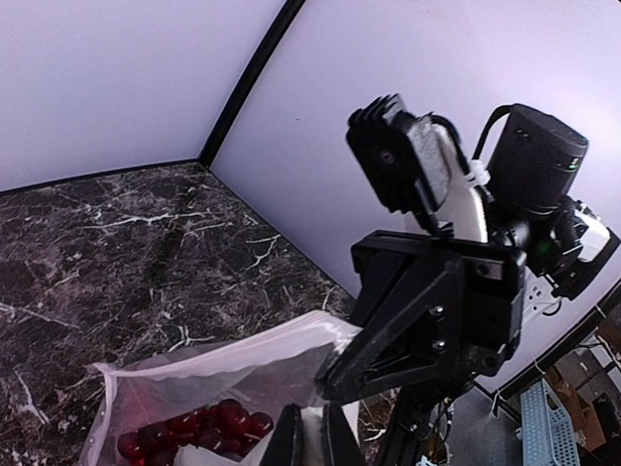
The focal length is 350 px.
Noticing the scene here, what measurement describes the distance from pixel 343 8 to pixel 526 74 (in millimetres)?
438

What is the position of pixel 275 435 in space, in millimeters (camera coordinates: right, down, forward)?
(-8, 48, 73)

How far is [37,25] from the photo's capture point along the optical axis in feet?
1.03

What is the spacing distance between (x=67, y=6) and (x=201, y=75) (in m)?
0.37

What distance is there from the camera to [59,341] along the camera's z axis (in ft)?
1.07

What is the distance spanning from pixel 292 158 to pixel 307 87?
0.18 metres

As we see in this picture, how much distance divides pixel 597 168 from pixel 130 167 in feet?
3.35

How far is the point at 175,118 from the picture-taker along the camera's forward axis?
0.72 meters

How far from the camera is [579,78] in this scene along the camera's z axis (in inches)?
20.42

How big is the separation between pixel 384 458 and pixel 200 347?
33.1cm

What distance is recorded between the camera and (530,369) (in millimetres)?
688

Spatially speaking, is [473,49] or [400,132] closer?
[400,132]

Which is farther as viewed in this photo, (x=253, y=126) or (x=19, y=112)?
(x=253, y=126)

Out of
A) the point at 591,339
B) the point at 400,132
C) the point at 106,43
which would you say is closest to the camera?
the point at 400,132

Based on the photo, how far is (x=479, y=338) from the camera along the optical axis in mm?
163

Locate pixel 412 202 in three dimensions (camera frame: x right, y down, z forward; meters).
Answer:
(0.048, -0.014, 0.158)

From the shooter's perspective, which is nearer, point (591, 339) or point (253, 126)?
point (591, 339)

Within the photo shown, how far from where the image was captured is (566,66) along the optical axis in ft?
1.72

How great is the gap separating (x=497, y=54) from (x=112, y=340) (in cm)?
84.6

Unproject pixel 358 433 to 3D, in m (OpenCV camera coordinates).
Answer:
(0.075, 0.309, 0.471)

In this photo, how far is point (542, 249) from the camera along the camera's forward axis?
0.757 feet

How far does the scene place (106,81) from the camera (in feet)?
1.62

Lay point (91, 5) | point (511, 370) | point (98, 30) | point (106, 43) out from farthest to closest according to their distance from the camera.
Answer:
point (511, 370)
point (106, 43)
point (98, 30)
point (91, 5)
